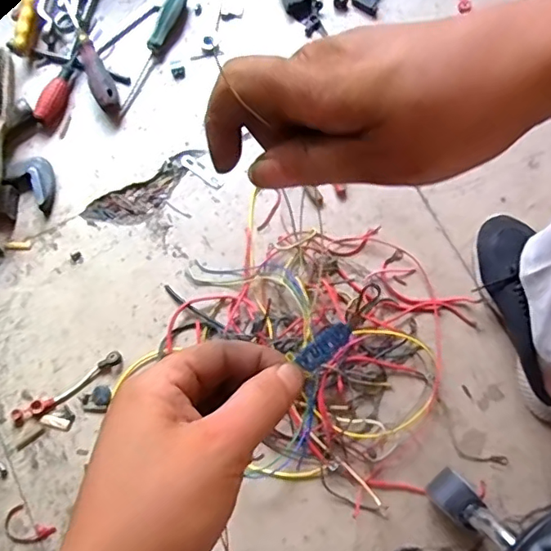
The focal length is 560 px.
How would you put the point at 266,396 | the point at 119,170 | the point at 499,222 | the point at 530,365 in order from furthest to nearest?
the point at 119,170
the point at 499,222
the point at 530,365
the point at 266,396

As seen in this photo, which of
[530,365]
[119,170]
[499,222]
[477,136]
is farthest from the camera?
[119,170]

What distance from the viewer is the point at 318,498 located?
0.631 metres

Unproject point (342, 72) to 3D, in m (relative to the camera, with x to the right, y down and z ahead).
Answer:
(0.025, -0.075, 0.208)

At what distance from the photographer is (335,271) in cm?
69.7

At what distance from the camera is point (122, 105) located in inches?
30.65

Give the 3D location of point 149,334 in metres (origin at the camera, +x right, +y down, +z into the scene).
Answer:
(-0.155, 0.073, 0.690)

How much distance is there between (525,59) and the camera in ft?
0.637

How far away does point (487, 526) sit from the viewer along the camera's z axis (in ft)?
1.709

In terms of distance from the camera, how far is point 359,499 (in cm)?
62.5

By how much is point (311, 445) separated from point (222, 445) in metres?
0.454

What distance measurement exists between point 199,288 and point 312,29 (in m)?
0.397

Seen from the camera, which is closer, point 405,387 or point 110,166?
point 405,387

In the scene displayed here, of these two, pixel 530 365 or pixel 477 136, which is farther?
pixel 530 365

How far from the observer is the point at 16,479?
65.6 cm

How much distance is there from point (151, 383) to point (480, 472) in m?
0.519

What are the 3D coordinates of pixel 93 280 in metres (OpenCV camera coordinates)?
(-0.229, 0.007, 0.712)

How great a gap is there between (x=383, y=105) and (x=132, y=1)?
0.729 meters

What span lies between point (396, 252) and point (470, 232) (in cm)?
9.7

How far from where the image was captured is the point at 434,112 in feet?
0.666

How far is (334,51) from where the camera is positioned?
0.707ft

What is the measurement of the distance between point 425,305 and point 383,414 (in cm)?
14.1

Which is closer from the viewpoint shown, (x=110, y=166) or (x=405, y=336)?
(x=405, y=336)
